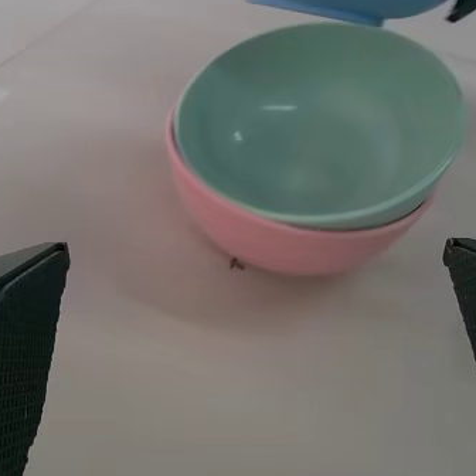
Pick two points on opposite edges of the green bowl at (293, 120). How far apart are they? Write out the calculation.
Real span ≈ 12.1 cm
Opposite edges: (181, 104), (461, 144)
Span in pixels = √((461 - 181)² + (144 - 104)²) = 283 px
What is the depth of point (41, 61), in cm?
40.5
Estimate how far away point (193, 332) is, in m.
0.247
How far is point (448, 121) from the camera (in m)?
0.246
